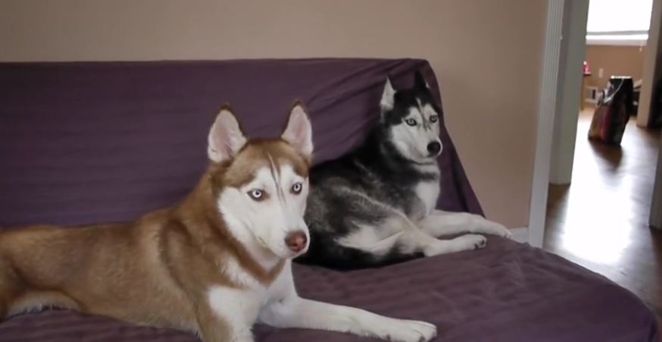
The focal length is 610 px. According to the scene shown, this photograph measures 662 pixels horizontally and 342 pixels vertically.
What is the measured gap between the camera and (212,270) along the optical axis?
1.45 m

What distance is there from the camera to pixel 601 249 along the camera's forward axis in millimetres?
3166

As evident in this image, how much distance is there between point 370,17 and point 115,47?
1.04 metres

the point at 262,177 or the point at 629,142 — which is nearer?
the point at 262,177

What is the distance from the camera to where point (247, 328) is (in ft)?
4.68

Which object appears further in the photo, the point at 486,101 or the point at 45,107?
the point at 486,101

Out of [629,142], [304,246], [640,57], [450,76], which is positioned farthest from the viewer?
[640,57]

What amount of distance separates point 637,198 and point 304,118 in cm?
335

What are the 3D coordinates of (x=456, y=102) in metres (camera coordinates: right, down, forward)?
(0.58, -0.32, 2.84)

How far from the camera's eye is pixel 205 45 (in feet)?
7.64

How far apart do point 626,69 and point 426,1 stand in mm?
5903

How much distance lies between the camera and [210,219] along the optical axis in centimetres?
149

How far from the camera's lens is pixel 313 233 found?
6.34 ft

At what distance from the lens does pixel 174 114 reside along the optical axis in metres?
1.98

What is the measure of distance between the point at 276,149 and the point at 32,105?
891 mm

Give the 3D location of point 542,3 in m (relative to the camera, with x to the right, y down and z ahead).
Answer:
(1.00, -0.79, 2.87)

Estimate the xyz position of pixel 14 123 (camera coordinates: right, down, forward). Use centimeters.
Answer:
(-95, -14, 183)

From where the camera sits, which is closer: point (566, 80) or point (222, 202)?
point (222, 202)

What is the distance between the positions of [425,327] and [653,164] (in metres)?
4.22

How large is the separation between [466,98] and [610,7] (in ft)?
21.3

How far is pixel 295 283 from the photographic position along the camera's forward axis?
1.77 m

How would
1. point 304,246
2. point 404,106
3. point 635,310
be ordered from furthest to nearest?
point 404,106
point 635,310
point 304,246

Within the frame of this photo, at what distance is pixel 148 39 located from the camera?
7.34ft
